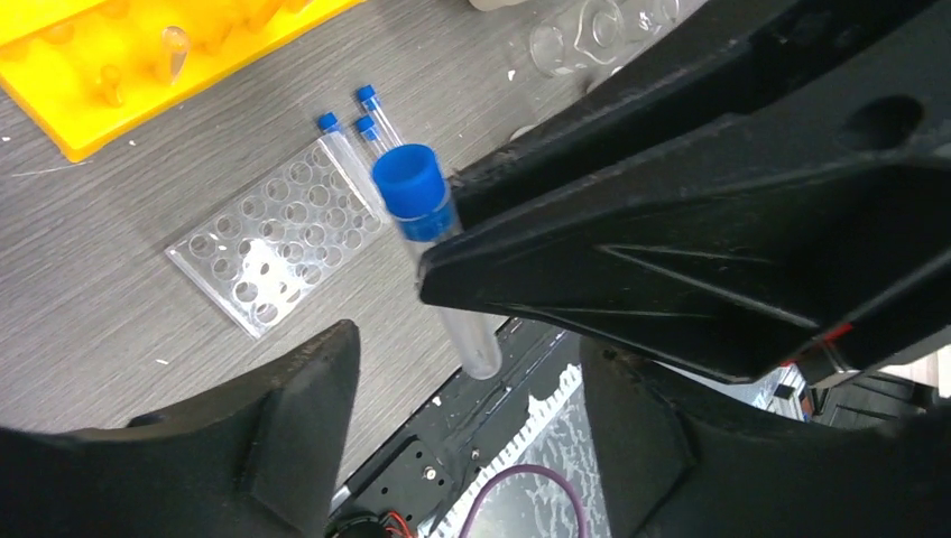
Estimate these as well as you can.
- sideways move to the yellow tube rack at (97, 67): left by 20.8 centimeters
- end effector lateral offset to the small blue-capped tube at (407, 176): left by 0.9 centimeters
- axial distance tip to the yellow tube rack: 17.7 centimeters
